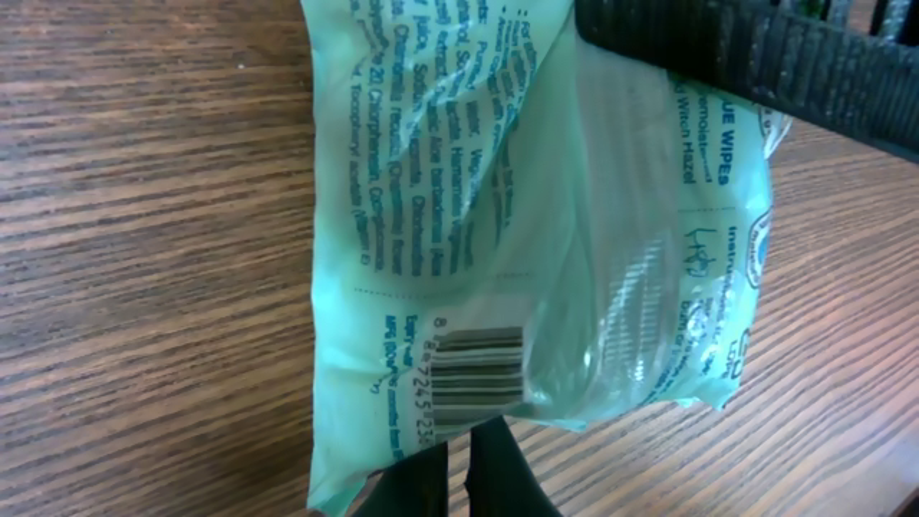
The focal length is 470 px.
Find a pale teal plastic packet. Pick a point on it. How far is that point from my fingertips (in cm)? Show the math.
Where the fingertips would meet: pixel (455, 424), depth ≈ 9.5 cm
Pale teal plastic packet: pixel (543, 201), depth ≈ 6.4 cm
Ahead = object depth - fingertip depth = 6.4 - 9.5 = -3.1 cm
Right of the fingertips ≈ 1.2 cm
Down from the fingertips ≈ -4.2 cm
Straight-line distance = sqrt(ahead^2 + right^2 + down^2) = sqrt((-3.1)^2 + 1.2^2 + (-4.2)^2) = 5.4 cm
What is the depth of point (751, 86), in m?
0.060
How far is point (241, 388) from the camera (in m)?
0.077
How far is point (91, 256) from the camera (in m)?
0.063
